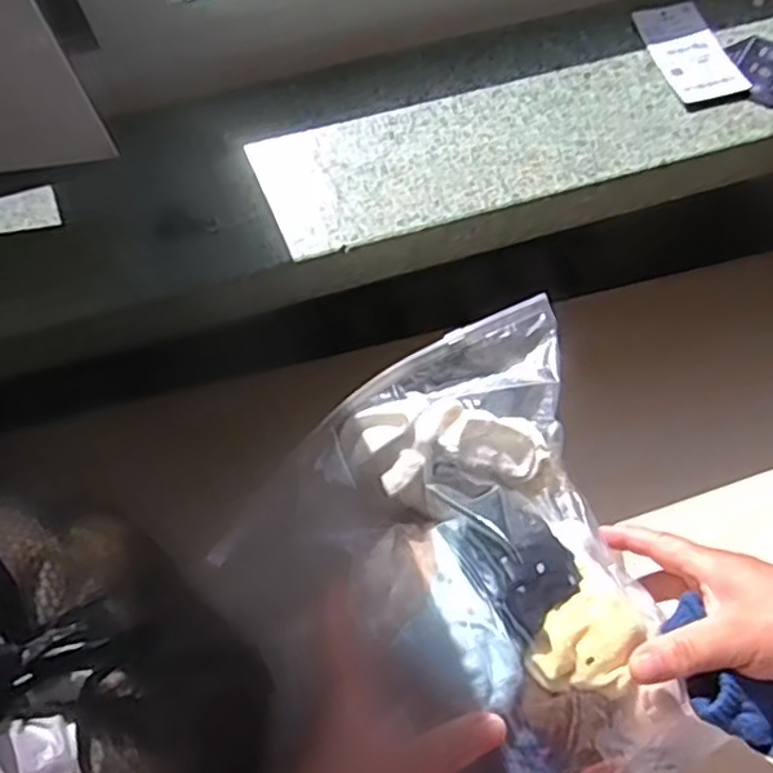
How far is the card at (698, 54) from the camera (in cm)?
55.7
